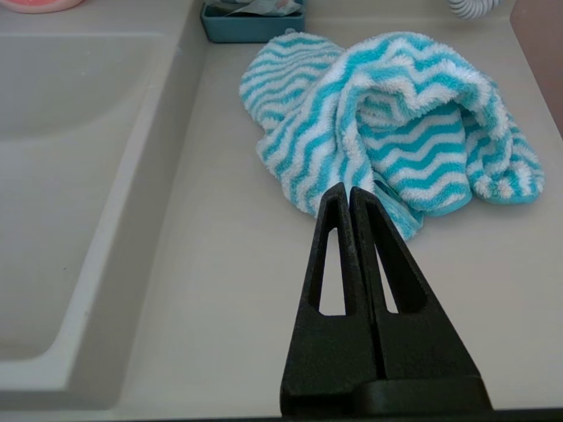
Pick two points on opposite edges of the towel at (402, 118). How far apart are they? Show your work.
Actual span ≈ 18.1 cm
Opposite edges: (263, 161), (498, 90)
Span in pixels = √((498 - 263)² + (161 - 90)²) = 245 px
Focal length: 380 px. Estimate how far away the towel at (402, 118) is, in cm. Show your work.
Distance = focal length × actual span / span in pixels = 380 × 18.1 / 245 = 28.1 cm
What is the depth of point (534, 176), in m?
0.310
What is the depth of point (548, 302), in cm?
27.7
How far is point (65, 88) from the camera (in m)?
0.394
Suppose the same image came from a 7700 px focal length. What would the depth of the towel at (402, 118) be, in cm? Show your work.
Distance = focal length × actual span / span in pixels = 7700 × 18.1 / 245 = 568.9 cm
